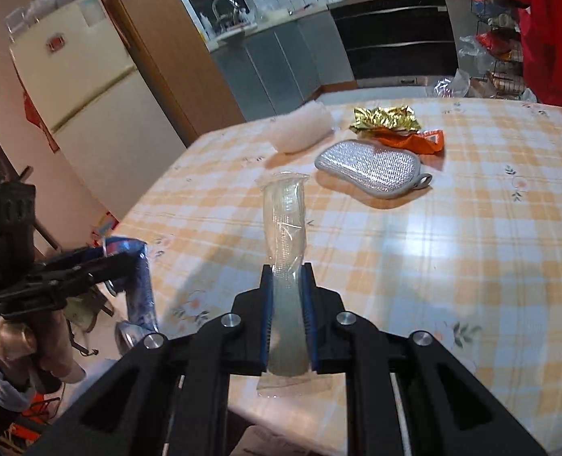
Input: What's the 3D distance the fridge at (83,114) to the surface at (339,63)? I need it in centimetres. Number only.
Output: 188.7
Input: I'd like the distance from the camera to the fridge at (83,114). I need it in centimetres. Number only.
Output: 66.4
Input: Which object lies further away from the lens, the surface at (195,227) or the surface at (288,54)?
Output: surface at (288,54)
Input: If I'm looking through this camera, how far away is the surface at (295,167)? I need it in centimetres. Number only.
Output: 41.0
